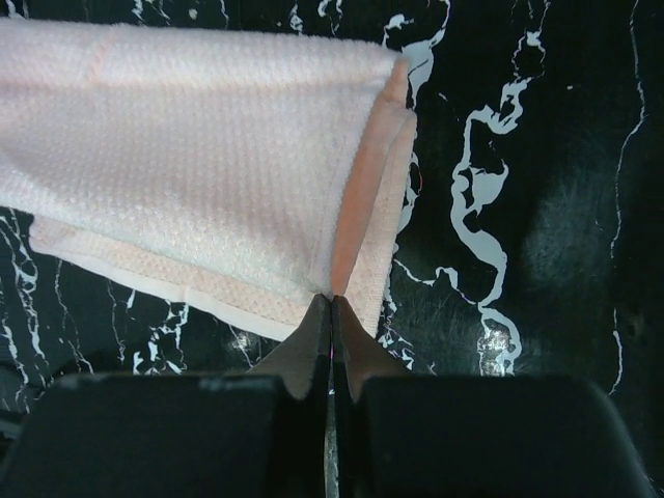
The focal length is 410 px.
depth from camera for the spot at pixel x=349, y=326
Answer:
Around 4.4 inches
I need to know: is the spot at pixel x=254, y=134 over 5 inches from the camera? Answer yes or no.
Answer:
Yes
In this picture, how far from the camera is the spot at pixel x=516, y=68?
Answer:
Around 6.4 inches
depth from camera for the spot at pixel x=219, y=259
Answer:
Around 6.6 inches
Work out how far the spot at pixel x=274, y=236 is from the camera's viewpoint.
Answer:
Around 6.2 inches
How far away does the spot at pixel x=614, y=97 sit from the point where this was shot?
Answer:
Around 6.1 inches
Estimate depth: the spot at pixel x=647, y=56.
Answer:
Around 5.8 inches
